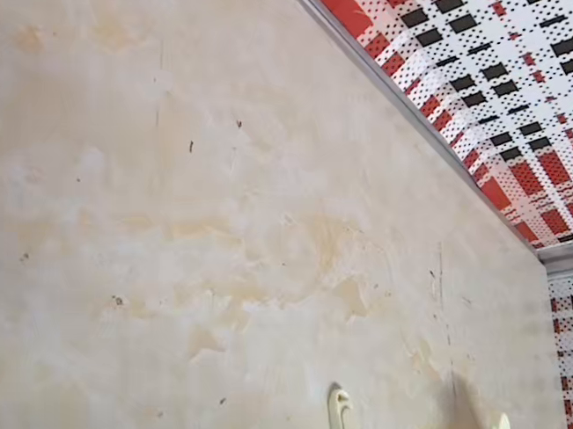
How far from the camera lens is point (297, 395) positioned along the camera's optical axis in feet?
1.134

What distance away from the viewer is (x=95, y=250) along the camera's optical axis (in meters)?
0.254

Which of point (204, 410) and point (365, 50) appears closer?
point (204, 410)

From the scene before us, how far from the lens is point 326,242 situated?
0.409 metres

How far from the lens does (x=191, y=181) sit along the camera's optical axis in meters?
0.313

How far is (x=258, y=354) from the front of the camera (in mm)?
325

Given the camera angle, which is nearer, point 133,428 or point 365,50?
point 133,428

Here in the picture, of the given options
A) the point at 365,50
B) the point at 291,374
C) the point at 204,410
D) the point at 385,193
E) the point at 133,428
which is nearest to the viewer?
the point at 133,428

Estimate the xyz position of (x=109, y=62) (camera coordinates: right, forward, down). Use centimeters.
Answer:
(-8.7, 28.5, -6.9)

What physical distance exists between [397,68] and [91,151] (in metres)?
0.420

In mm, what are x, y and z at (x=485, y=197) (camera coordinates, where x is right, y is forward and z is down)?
(256, 782, -20)

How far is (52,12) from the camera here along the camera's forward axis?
0.865ft

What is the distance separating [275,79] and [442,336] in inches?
10.48

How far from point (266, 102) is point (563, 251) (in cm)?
67.6

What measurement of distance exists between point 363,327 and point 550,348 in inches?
18.91

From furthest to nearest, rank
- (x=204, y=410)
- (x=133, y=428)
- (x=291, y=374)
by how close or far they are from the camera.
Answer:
(x=291, y=374), (x=204, y=410), (x=133, y=428)

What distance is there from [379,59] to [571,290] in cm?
51.4

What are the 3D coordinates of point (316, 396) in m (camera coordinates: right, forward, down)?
(0.017, 0.360, 0.104)

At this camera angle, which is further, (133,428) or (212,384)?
(212,384)

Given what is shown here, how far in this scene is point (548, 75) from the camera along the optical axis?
0.617 metres

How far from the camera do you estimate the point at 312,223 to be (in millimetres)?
399

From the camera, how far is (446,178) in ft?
2.046

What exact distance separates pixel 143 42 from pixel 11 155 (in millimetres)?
103
